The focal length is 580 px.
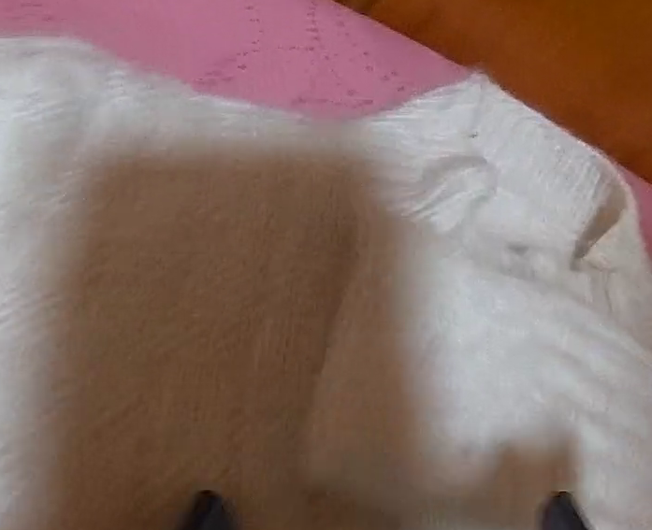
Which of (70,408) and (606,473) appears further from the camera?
(606,473)

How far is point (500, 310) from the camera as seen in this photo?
16.5 cm

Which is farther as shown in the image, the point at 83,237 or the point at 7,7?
the point at 7,7

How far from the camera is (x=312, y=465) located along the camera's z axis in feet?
0.407

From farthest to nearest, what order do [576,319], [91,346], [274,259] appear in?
[576,319]
[274,259]
[91,346]

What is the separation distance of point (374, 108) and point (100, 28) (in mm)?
109

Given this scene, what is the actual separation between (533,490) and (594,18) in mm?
250

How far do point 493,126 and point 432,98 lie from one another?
0.023 metres

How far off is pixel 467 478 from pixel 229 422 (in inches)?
2.35

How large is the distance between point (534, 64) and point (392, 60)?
0.100 metres

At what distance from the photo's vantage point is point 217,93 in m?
0.189

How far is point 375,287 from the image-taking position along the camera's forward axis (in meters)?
0.152

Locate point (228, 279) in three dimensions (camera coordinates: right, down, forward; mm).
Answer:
(-24, 3, 141)

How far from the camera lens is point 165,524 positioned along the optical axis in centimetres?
10.6

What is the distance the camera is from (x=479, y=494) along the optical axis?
13.2 cm

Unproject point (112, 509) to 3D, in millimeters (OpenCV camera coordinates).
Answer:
(-44, 47, 103)

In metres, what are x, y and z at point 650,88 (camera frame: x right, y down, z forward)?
(0.188, -0.114, 0.297)

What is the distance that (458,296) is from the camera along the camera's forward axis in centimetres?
16.0

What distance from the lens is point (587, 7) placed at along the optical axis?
0.264 m

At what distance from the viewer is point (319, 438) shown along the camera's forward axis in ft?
0.418

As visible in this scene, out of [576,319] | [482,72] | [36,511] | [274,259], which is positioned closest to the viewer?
[36,511]

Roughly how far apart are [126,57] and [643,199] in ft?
0.982

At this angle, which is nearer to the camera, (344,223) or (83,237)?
(83,237)
